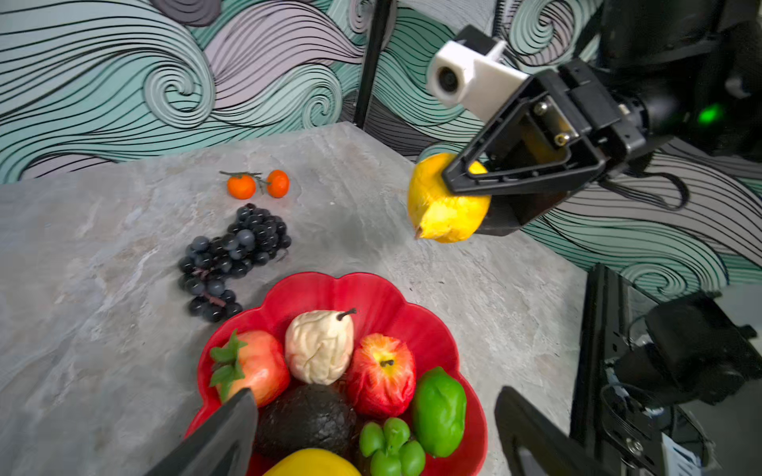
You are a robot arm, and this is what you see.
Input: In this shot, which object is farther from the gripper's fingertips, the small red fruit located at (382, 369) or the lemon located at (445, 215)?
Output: the small red fruit
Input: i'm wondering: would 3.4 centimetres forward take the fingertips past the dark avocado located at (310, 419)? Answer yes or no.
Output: no
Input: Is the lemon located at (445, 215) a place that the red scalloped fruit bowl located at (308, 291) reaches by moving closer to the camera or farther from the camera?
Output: closer
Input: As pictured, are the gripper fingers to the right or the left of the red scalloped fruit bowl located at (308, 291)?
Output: right
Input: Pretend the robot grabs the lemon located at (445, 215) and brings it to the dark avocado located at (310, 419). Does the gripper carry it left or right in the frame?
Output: left
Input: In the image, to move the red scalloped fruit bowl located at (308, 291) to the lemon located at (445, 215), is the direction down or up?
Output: up
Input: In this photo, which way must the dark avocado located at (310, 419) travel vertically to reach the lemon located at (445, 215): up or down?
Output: up
